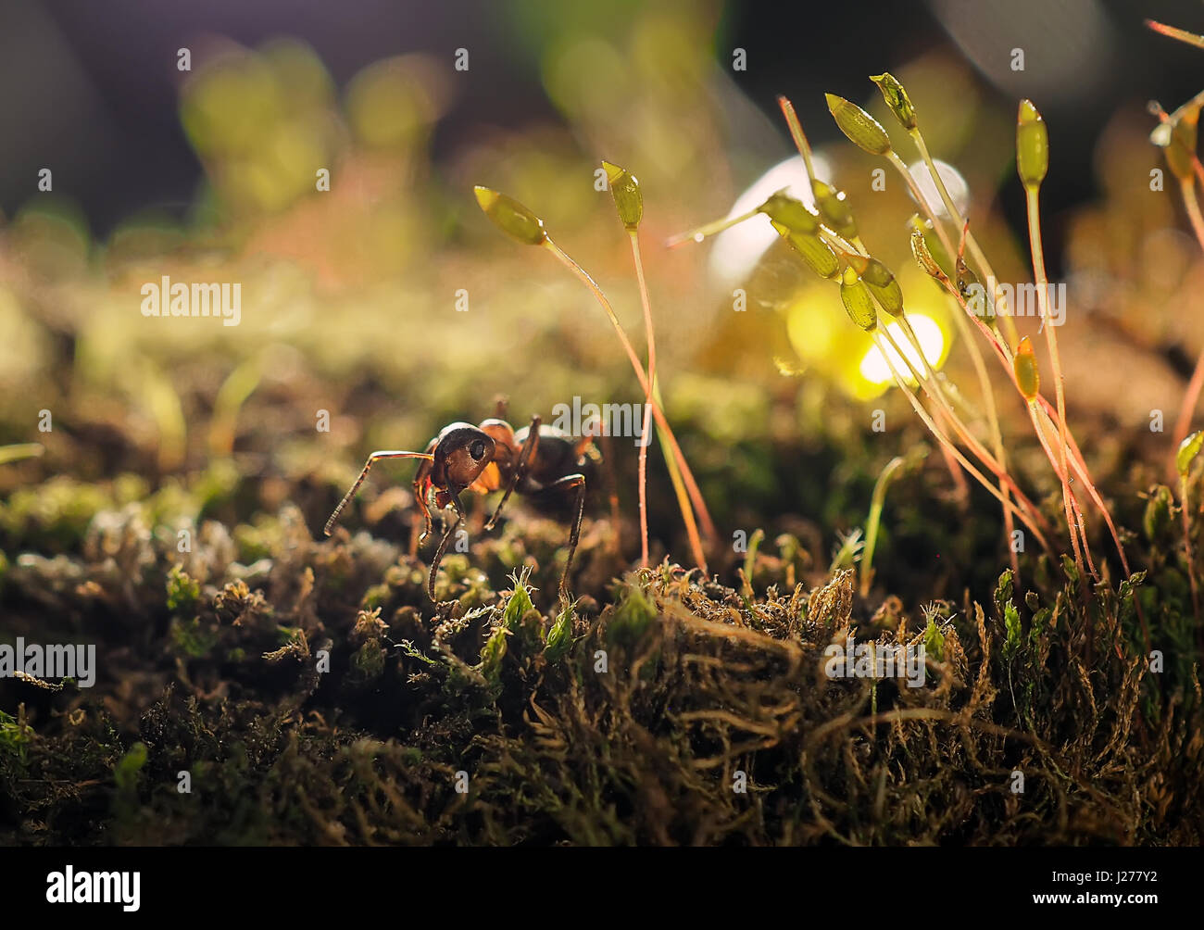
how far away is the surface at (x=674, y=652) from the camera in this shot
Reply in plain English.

Estimated at 2.5 cm.

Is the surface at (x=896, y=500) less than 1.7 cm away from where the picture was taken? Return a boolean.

False

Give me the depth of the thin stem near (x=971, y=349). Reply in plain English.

Depth: 2.7 cm.

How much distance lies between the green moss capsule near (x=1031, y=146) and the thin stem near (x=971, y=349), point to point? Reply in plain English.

roughly 0.5 cm

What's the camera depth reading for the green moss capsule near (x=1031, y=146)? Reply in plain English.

Depth: 2.4 cm.

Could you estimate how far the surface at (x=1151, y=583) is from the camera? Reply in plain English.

The surface at (x=1151, y=583) sits about 2.8 cm away.

